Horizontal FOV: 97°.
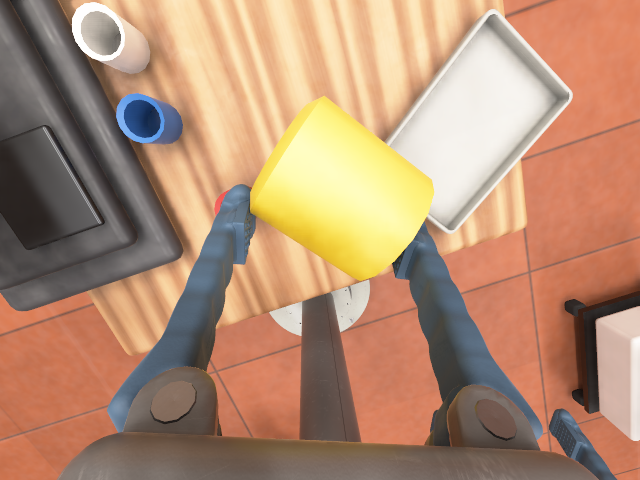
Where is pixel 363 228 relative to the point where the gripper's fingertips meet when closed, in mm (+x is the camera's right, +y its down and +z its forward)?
(18, 8, -46)

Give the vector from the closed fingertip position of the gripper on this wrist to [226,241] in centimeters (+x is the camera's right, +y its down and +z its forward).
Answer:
(-4.3, 1.4, -5.1)

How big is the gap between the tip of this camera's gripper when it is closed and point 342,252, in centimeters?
4.2

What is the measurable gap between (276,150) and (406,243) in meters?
0.073

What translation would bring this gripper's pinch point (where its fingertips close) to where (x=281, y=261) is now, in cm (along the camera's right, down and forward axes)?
(-8.3, 5.8, 42.4)

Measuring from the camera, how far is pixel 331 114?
12.8cm

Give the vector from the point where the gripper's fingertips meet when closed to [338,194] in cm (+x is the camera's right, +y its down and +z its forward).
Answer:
(0.6, -0.7, -5.1)

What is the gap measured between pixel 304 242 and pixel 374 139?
0.202 feet

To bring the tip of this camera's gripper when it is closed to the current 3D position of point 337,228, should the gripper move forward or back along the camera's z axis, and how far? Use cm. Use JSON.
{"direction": "back", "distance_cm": 4.5}

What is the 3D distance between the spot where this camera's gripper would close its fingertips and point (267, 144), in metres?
0.404

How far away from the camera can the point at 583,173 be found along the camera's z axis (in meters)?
1.375

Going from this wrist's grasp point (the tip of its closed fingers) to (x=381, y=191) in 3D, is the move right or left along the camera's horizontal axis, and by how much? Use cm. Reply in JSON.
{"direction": "right", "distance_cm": 2.6}

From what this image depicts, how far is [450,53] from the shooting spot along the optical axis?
1.649 ft

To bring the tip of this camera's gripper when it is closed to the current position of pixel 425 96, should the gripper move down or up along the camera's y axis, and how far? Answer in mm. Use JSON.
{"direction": "up", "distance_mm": 233}

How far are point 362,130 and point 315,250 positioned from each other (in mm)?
64

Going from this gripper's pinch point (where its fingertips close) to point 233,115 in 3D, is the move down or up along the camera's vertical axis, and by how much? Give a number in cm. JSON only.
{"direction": "up", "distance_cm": 21.2}

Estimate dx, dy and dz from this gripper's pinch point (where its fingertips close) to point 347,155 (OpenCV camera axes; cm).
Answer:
(1.0, -2.4, -5.2)

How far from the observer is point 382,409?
1.739m

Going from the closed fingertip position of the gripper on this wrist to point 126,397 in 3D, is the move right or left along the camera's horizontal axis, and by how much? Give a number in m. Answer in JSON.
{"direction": "left", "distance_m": 0.047}

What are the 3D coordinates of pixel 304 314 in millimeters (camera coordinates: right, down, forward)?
(-63, 304, 1162)
